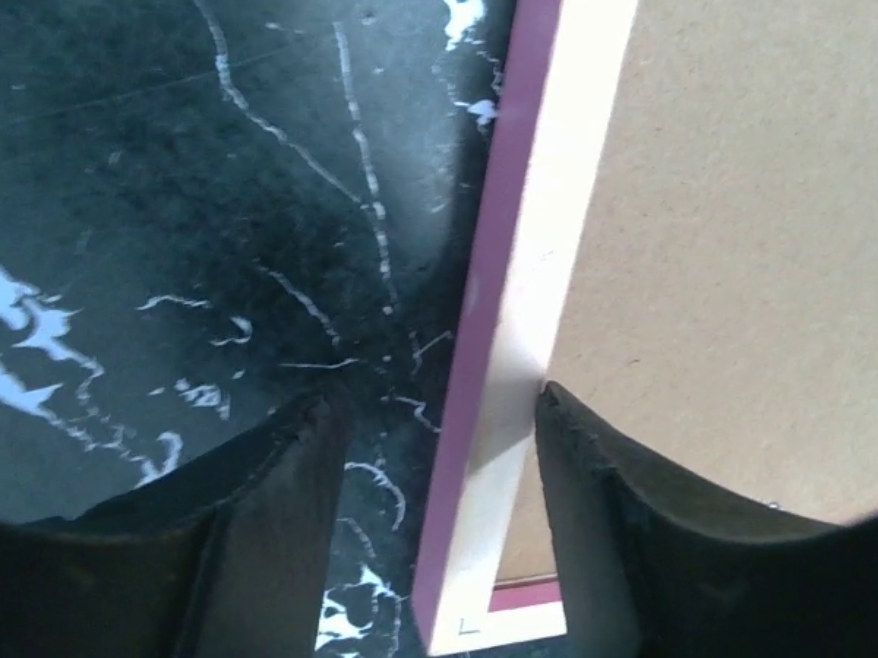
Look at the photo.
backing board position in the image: (834,220)
